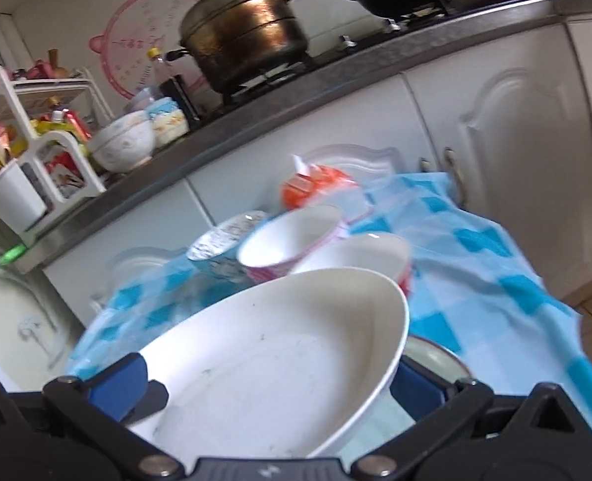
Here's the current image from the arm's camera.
please estimate depth for the spot at (x=309, y=73)
Report lengths in centimetres. Round it. Spell it out. fifty-two centimetres
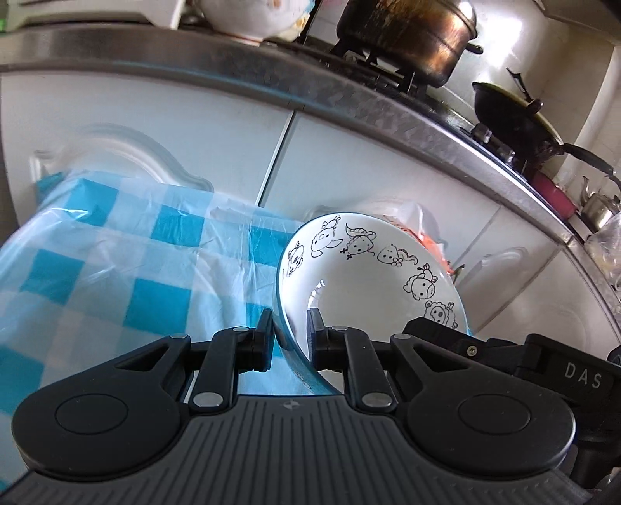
please estimate depth for the spot at (x=153, y=195)
Report lengths in centimetres. Round it. Spell it out. twenty-nine centimetres
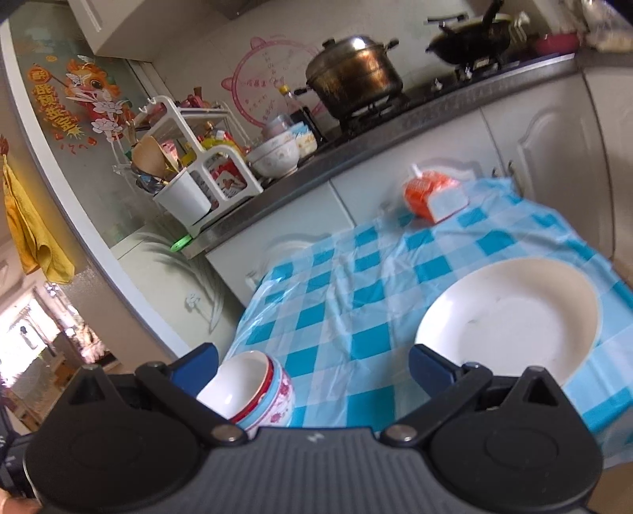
please estimate depth for the spot at (x=281, y=288)
Report lengths in centimetres. Round it. Spell it out. sixty-four centimetres
